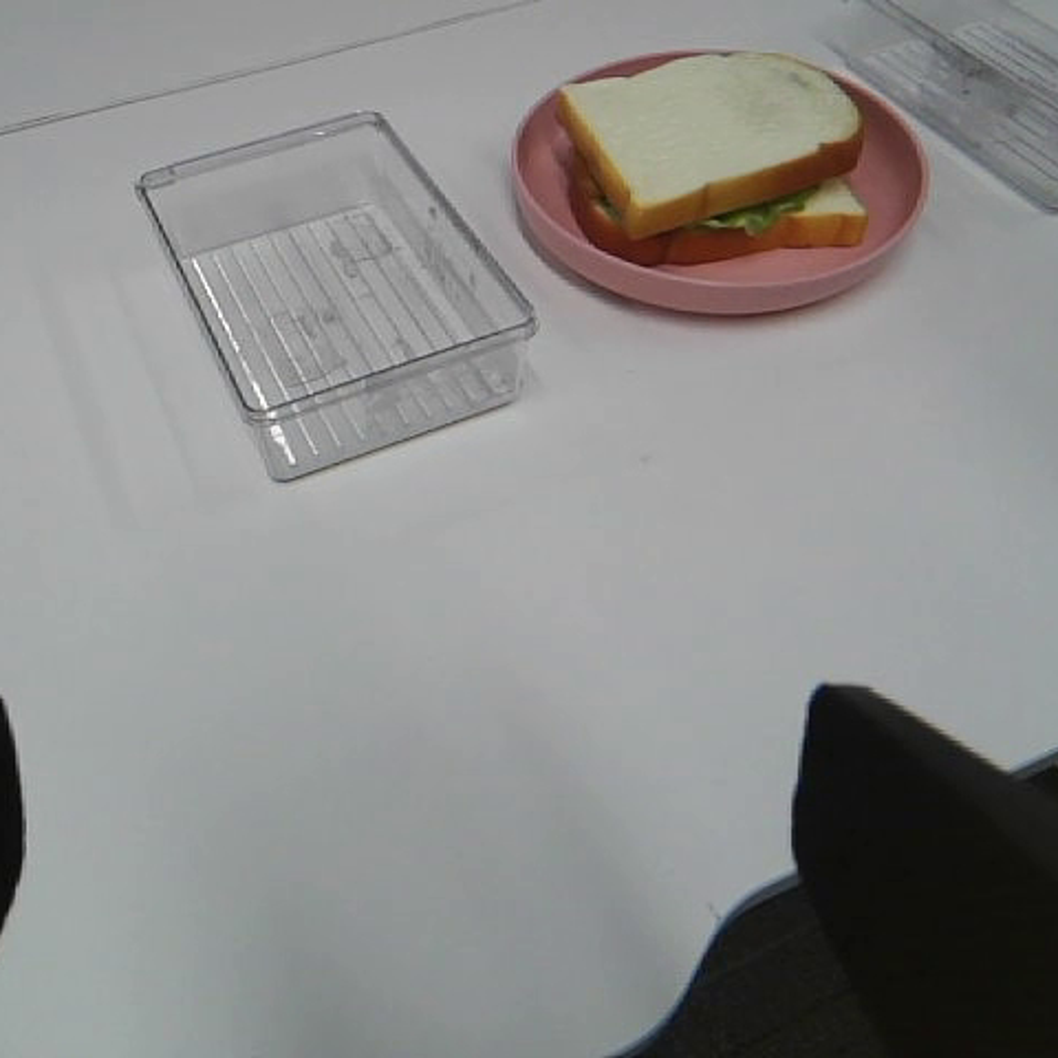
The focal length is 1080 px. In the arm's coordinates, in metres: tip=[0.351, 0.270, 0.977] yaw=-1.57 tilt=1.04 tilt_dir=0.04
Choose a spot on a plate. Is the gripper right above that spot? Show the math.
Plate: at (774, 281)
Where the gripper would land: below the image
Gap right in the image ≈ 0.164 m
Gap up in the image ≈ 0.339 m
Image right, in the arm's axes = (cos(yaw), sin(yaw)) = (cos(-1.57), sin(-1.57)) = (0.001, -1.000)
Image up, in the arm's axes = (-sin(yaw), cos(yaw)) = (1.000, 0.001)
Move = gap right × image right + gap up × image up = 0.164 × (0.001, -1.000) + 0.339 × (1.000, 0.001) = (0.339, -0.164) m
Goal = tip + move = (0.351, 0.270) + (0.339, -0.164) = (0.690, 0.106) m
Length of the move = √(0.339² + (-0.164)²) = 0.377 m
Lined up (within 0.02 m)? 0.377 ≥ 0.02, so no
